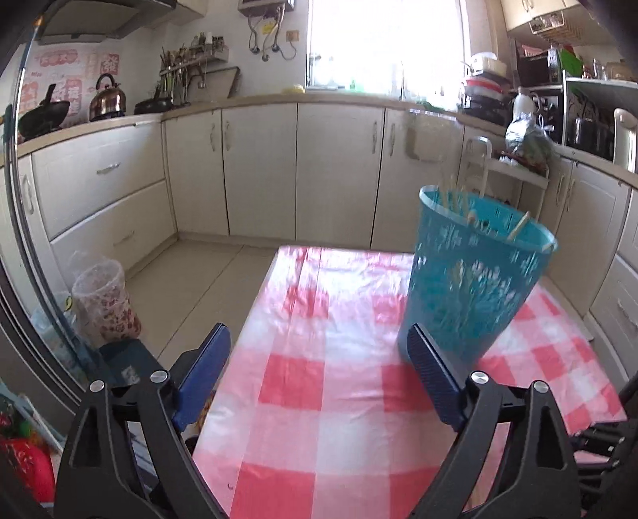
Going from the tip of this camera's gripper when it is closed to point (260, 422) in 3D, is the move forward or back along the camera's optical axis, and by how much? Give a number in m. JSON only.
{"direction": "forward", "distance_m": 0.033}

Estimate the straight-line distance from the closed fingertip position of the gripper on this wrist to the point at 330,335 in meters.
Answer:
0.136

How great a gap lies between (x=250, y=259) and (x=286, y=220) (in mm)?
266

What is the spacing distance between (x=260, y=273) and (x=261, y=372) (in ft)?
3.055

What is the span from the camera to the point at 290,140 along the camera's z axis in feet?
3.258

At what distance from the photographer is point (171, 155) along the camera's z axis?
1.068 metres

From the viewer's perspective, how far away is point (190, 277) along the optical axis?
1.048 metres

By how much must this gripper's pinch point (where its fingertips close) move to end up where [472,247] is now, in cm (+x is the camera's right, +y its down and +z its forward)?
(10.2, -4.2, 0.7)

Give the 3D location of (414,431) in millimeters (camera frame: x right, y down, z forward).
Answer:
(82, 146, 158)

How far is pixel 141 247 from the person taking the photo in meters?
1.020

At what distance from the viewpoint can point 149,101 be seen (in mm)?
937

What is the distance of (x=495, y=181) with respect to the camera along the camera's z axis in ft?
2.882

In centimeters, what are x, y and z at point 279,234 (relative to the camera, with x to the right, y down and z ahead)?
(-19.3, -12.4, 124.2)

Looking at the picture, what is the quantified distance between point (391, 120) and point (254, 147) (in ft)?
2.048

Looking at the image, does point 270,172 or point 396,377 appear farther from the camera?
point 270,172

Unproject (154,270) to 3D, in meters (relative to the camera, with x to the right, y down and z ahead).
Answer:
(-0.841, 0.060, 1.070)

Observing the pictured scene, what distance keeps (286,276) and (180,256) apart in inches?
43.97

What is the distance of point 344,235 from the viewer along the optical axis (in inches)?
46.87

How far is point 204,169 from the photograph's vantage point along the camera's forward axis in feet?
3.610

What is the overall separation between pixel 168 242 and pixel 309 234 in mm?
834

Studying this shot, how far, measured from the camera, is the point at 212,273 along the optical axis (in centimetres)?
108.8

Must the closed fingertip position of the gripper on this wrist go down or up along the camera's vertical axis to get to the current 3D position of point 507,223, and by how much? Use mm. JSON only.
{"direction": "up", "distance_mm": 71}

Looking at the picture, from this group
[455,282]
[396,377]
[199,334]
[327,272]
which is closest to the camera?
[455,282]

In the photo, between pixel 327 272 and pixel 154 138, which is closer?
pixel 327 272

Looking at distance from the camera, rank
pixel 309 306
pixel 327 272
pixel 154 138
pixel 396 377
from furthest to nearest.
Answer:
pixel 154 138 > pixel 327 272 > pixel 309 306 > pixel 396 377

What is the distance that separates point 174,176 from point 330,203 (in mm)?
864

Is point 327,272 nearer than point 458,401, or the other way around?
point 458,401
